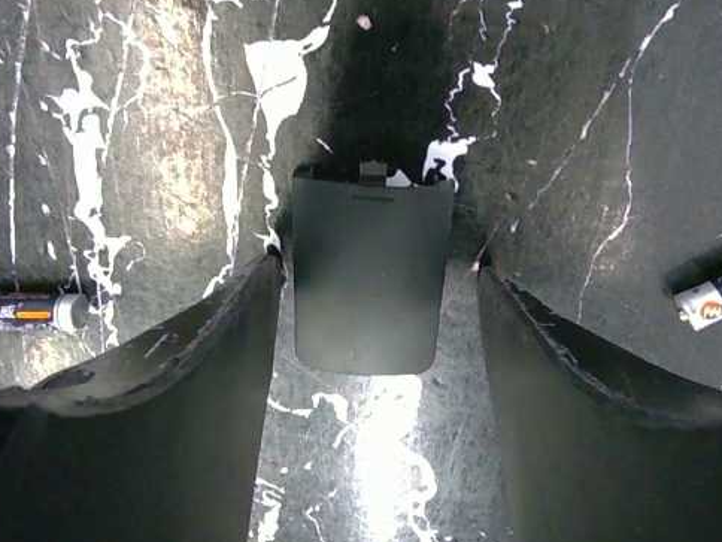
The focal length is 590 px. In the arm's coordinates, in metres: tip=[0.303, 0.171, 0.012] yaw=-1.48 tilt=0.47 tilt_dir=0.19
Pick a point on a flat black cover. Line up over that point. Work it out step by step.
Flat black cover: pixel (367, 309)
Going straight down, the gripper lands at: (380, 287)
Error right in the image ≈ -0.004 m
Error up in the image ≈ -0.006 m
Image right, in the arm's axes = (cos(yaw), sin(yaw)) = (cos(-1.48), sin(-1.48)) = (0.091, -0.996)
Image up, in the arm's axes = (-sin(yaw), cos(yaw)) = (0.996, 0.091)
Move = error right × image right + error up × image up = -0.004 × (0.091, -0.996) + (-0.006) × (0.996, 0.091) = (-0.006, 0.003) m
Goal = tip + move = (0.303, 0.171) + (-0.006, 0.003) = (0.297, 0.174) m
Length of the move = √((-0.006)² + 0.003²) = 0.007 m
Lined up already (within 0.02 m)? 0.007 < 0.02, so yes
